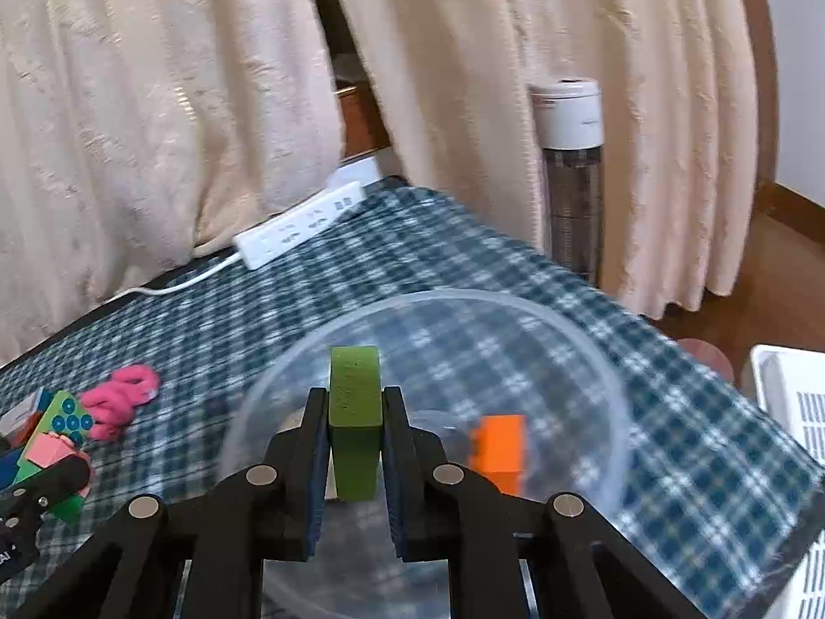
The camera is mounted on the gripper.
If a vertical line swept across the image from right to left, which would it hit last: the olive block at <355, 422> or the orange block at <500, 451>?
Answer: the olive block
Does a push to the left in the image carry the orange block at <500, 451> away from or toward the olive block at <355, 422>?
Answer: toward
